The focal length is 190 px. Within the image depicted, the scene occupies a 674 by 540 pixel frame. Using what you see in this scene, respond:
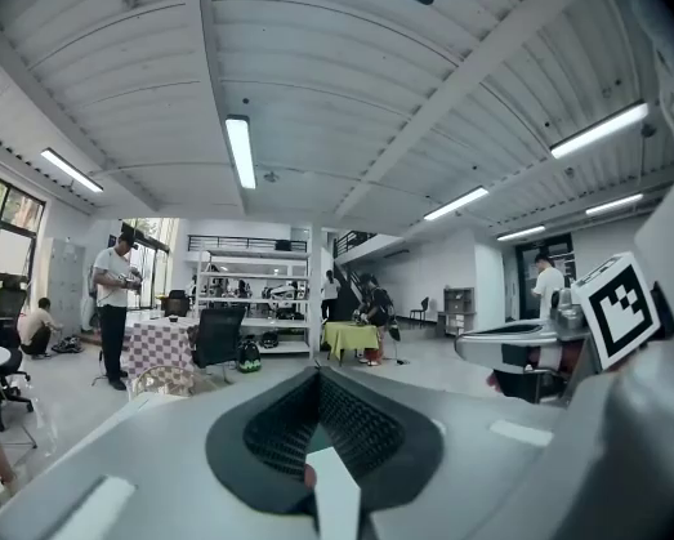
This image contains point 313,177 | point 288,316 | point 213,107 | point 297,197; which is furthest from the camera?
point 288,316

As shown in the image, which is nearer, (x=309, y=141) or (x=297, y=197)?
(x=309, y=141)

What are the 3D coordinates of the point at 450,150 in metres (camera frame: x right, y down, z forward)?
(1.474, -1.536, 2.118)

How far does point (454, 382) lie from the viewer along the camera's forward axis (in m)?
2.245

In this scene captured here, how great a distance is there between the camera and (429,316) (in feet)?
17.535

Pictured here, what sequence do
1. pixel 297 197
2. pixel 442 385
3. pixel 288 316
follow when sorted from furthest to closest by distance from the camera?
pixel 288 316 → pixel 297 197 → pixel 442 385

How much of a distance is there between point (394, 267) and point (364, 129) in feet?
16.620

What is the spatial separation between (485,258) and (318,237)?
433.1 centimetres

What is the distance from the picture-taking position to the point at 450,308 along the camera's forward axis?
4806 millimetres

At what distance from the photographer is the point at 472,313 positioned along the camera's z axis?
4.291 meters

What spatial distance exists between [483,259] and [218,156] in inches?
237.04

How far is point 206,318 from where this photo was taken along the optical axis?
154.6cm

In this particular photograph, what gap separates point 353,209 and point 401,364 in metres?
3.061

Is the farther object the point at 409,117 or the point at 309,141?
the point at 309,141

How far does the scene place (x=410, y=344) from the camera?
13.962ft

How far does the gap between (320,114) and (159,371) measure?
120.45 inches

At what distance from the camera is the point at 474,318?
4241mm

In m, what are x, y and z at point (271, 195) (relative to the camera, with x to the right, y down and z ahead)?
(-1.168, -1.360, 3.266)

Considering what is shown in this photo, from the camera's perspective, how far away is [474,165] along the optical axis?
7.668ft

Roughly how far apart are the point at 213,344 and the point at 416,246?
5.808m

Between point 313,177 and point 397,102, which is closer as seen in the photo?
point 397,102

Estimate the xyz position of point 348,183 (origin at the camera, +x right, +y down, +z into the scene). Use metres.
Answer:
(0.199, -1.399, 3.012)

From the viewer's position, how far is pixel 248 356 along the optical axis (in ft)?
7.861
